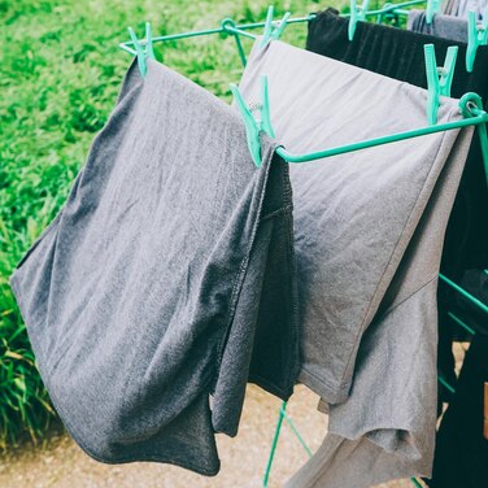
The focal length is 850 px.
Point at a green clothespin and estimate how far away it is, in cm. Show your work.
Pixel: (252, 120)
Edge pixels: (258, 165), (260, 77)
Size in pixels = √((260 − 258)² + (165 − 77)²) = 88 px
True size ≈ 7.4 cm
Depth = focal length × true size / size in pixels = 850 × 7.4 / 88 = 71.5 cm
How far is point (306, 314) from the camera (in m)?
0.797
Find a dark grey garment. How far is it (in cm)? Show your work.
Pixel: (164, 279)
Edge pixels: (140, 458), (187, 81)
Size in pixels = √((187 − 140)² + (458 − 81)²) = 380 px
True size ≈ 35.8 cm
Depth = focal length × true size / size in pixels = 850 × 35.8 / 380 = 80.1 cm
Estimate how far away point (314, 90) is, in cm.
89.3
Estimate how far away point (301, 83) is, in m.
0.914
